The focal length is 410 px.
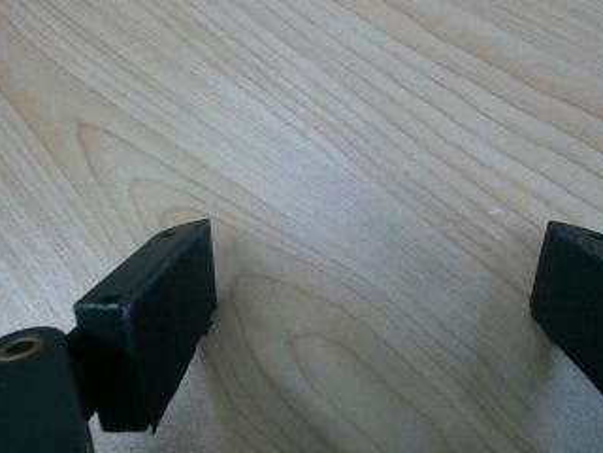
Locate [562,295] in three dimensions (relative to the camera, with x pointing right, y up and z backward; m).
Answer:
(0.052, -0.014, -0.078)

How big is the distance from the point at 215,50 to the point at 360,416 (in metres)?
0.129

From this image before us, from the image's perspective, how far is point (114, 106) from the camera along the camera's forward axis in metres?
0.140

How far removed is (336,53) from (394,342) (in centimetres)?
10.2

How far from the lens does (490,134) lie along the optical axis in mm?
124

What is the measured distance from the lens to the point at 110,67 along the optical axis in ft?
0.490

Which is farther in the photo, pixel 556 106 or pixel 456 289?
pixel 556 106

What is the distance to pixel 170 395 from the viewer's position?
0.074 metres

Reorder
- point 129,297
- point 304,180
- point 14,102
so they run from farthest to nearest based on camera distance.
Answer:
point 14,102 > point 304,180 > point 129,297

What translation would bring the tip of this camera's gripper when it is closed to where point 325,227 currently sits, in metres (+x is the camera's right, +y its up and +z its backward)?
(-0.011, 0.008, -0.002)

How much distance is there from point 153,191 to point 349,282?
6.3 centimetres

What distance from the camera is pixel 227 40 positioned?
15.2cm

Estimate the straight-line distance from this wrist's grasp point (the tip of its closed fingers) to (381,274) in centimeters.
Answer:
0.8

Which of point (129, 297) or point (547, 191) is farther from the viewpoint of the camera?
point (547, 191)

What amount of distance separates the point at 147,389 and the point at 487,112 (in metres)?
0.122

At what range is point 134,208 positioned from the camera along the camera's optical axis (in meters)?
0.120

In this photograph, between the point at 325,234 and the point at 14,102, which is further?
the point at 14,102

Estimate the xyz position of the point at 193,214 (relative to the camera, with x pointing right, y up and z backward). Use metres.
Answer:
(-0.030, 0.003, -0.118)

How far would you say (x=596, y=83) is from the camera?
131 mm

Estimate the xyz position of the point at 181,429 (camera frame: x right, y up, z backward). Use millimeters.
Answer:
(-26, -45, -92)

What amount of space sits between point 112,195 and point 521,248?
11.6 cm

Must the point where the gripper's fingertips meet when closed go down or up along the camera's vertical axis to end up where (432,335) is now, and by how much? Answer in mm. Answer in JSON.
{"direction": "down", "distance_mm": 18}

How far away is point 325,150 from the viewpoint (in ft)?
0.411

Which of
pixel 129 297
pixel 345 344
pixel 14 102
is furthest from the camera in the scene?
pixel 14 102

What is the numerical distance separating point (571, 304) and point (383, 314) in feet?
0.135

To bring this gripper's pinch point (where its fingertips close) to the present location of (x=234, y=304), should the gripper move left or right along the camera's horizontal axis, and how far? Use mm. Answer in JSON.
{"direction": "left", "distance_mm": 34}

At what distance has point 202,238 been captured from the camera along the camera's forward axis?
8.7 centimetres
